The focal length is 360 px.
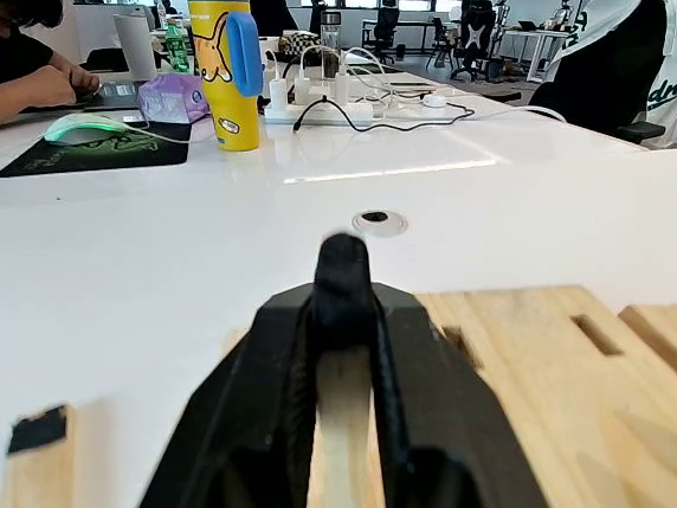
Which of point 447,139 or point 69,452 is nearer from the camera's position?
point 69,452

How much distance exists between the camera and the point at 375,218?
0.313 metres

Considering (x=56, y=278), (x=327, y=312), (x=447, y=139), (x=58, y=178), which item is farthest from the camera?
(x=447, y=139)

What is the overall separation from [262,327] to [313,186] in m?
0.301

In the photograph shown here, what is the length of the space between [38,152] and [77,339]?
34.6cm

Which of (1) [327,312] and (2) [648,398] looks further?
(2) [648,398]

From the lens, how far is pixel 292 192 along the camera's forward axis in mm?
351

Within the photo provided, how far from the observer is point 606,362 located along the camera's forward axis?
16.8cm

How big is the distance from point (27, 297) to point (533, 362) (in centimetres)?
29.4

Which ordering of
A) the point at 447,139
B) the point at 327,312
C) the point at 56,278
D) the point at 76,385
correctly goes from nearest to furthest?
the point at 327,312
the point at 76,385
the point at 56,278
the point at 447,139

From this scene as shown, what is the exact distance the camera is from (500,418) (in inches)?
2.24

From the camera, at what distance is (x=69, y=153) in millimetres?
422

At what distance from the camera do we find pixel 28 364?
7.30 inches

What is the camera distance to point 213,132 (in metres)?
0.498

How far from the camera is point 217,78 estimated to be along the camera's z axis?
15.87 inches

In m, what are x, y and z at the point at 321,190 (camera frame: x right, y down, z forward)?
(-0.017, -0.063, 0.355)

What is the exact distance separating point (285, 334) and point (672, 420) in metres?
0.175

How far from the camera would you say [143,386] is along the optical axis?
0.177 metres

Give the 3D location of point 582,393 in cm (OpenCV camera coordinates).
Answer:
(10.7, 6.1, 15.5)

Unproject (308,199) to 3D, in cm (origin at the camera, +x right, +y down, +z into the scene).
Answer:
(-2.8, -5.1, 34.0)

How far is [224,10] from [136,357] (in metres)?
0.359

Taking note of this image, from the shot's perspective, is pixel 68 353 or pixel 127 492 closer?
pixel 127 492

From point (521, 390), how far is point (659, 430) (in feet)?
0.175
